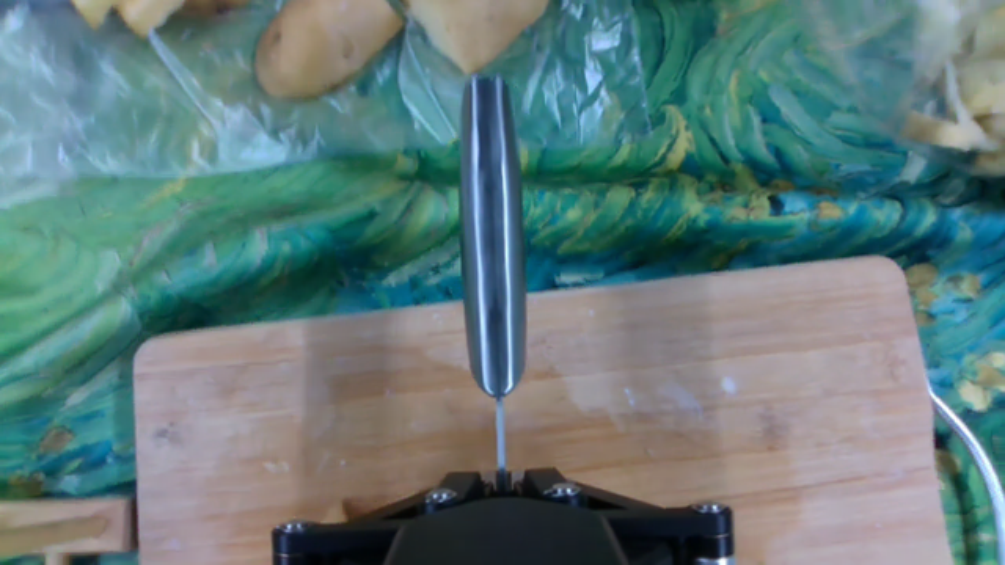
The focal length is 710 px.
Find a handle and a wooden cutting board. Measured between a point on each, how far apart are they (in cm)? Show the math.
Handle: at (490, 159), depth: about 16.1 cm
Wooden cutting board: at (724, 386), depth: about 29.8 cm
Difference in the image plane: about 11.8 cm
Depth difference = 29.8 - 16.1 = 13.7 cm
Distance = sqrt(difference in the image plane^2 + depth difference^2) = sqrt(11.8^2 + 13.7^2) = 18.1 cm
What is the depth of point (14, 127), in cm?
34.8
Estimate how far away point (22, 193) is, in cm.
35.4
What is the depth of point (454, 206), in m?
0.33
